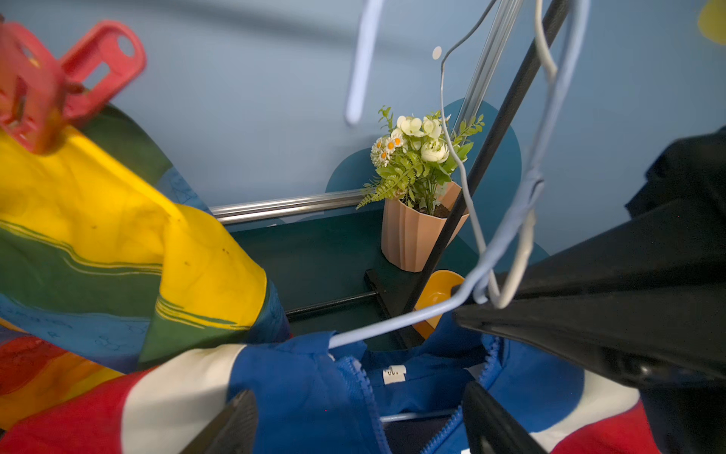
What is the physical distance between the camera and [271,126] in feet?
1.786

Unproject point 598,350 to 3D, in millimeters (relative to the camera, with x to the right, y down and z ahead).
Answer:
(84, 34, 88)

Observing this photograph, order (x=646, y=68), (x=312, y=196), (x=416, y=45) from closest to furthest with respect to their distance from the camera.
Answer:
(x=646, y=68), (x=416, y=45), (x=312, y=196)

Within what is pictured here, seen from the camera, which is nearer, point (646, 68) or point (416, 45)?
point (646, 68)

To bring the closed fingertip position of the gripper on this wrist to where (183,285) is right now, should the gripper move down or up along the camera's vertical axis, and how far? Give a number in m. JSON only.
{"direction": "up", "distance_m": 0.034}

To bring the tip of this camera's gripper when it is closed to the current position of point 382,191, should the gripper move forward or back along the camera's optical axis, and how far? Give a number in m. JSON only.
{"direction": "forward", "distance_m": 0.338}

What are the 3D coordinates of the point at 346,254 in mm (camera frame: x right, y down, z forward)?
(-30, 24, 636)

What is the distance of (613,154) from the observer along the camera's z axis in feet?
1.569

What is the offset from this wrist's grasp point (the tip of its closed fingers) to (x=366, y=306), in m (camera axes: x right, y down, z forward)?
(0.017, 0.075, 0.452)

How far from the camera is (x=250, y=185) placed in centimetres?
61.3

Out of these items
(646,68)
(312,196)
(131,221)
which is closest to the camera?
(131,221)

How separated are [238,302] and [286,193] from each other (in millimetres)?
575

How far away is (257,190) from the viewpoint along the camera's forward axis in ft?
2.066

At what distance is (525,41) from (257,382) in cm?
79.3

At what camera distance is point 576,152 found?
52.4 cm

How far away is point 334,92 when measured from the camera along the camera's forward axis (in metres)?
0.555

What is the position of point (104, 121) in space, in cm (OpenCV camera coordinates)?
(-9.1, -4.2, 9.1)

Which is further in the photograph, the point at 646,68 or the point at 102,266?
the point at 646,68

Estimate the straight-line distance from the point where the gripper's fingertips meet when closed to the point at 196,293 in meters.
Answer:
0.079

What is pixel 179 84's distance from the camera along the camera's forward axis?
1.414 ft

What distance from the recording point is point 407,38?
0.544 metres

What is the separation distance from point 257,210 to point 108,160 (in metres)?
0.570

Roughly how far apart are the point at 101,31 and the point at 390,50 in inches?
23.45

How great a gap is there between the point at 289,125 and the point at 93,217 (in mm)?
522

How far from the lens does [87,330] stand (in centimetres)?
14.0

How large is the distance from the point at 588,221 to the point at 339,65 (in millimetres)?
600
